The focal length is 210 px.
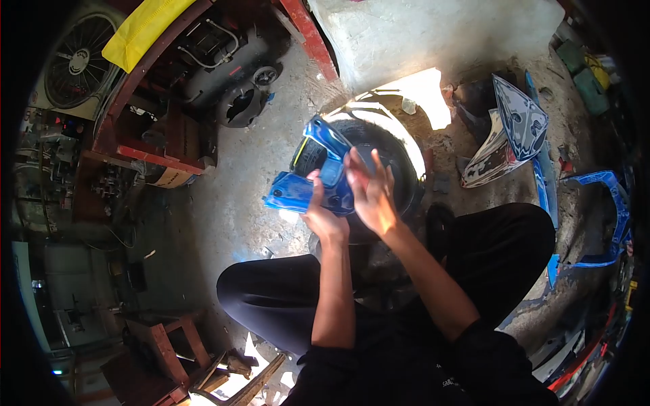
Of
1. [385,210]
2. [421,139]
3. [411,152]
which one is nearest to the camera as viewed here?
[385,210]

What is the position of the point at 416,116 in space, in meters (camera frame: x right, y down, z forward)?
(0.329, -0.348, 0.678)

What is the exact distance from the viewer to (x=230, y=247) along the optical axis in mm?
897

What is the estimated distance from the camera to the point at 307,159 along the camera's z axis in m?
0.560

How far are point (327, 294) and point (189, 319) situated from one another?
2.909 ft

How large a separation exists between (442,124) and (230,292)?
808mm

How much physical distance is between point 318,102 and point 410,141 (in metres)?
0.516

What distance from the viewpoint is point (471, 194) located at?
615 mm

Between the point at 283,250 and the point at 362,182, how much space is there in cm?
55.9

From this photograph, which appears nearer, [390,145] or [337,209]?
[337,209]

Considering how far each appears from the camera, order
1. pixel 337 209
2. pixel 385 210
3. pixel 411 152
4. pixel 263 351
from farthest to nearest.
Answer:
pixel 263 351
pixel 411 152
pixel 337 209
pixel 385 210

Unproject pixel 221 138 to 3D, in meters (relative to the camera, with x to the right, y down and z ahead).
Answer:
(-0.568, -0.376, 0.958)

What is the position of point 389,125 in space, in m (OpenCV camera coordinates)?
(0.152, -0.209, 0.475)

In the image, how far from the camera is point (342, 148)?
0.403 m

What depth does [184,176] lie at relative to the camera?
0.840m

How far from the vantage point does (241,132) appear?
35.72 inches

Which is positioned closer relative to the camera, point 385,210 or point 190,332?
point 385,210

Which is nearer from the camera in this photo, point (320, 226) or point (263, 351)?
point (320, 226)

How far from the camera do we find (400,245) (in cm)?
32.8

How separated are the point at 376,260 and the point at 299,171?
41.1cm

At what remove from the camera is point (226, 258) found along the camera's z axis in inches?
35.37

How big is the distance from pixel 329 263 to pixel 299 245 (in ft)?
1.498

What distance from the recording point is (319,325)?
0.343 meters
